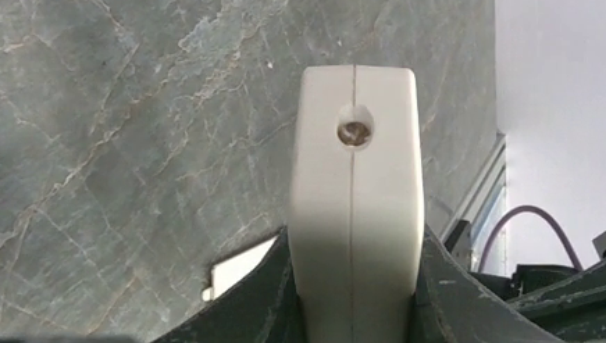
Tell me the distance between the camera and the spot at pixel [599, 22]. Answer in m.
about 0.645 meters
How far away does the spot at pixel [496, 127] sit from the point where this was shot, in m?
about 0.715 meters
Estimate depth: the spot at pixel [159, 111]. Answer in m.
about 0.225 meters
